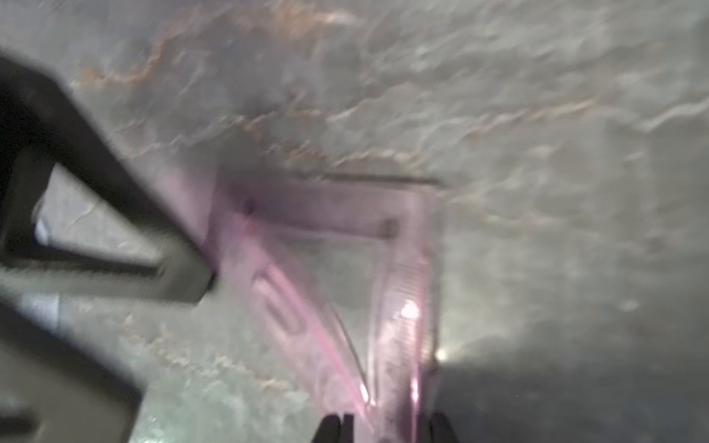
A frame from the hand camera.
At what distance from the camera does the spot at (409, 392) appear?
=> approximately 10.7 centimeters
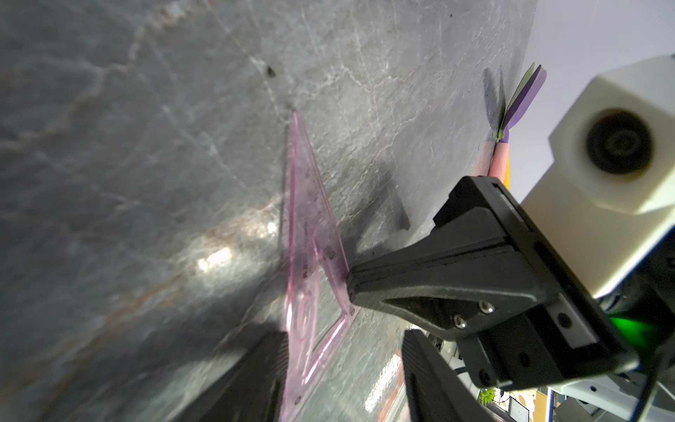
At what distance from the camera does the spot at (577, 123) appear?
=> approximately 7.6 centimeters
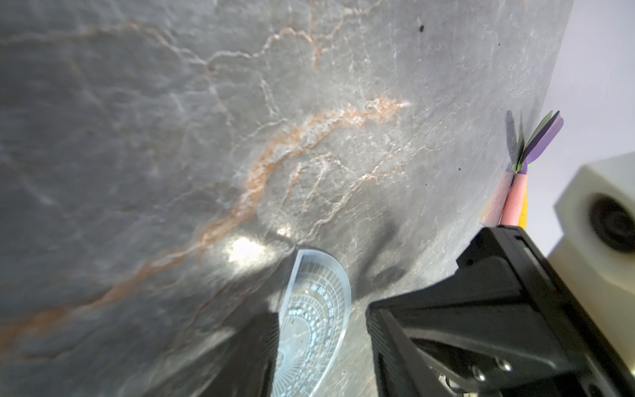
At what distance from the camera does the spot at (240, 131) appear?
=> approximately 7.0 centimeters
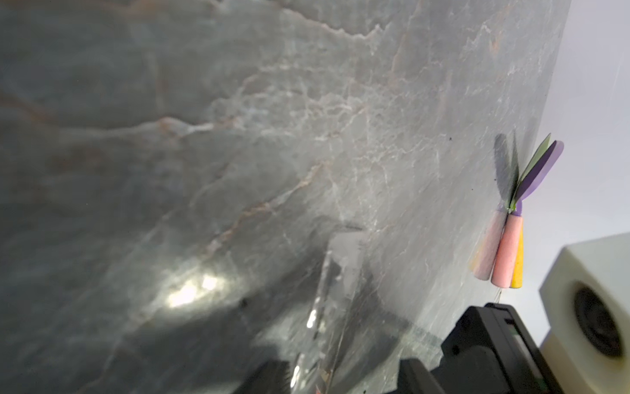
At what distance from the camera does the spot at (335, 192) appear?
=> approximately 9.6 centimeters
